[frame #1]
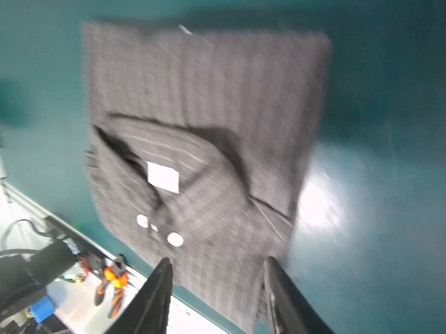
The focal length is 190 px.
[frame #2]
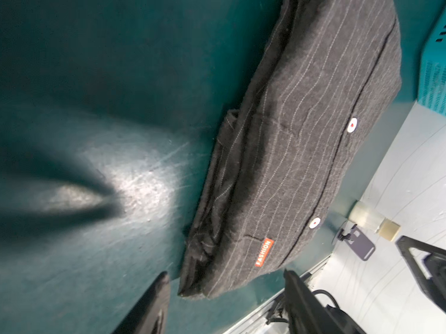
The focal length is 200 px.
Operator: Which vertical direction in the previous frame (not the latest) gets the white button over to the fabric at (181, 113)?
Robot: up
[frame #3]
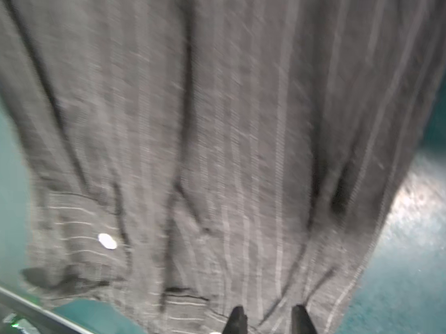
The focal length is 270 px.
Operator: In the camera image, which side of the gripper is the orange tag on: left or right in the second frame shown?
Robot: right
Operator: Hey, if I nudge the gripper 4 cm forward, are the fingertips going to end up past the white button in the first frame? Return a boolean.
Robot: false
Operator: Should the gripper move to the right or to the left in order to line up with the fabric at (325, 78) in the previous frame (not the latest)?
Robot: right
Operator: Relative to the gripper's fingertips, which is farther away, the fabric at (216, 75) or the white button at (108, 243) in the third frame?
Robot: the white button
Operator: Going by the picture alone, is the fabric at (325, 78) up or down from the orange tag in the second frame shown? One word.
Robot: up
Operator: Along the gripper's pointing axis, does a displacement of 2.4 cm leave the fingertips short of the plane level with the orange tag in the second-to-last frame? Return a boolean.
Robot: true
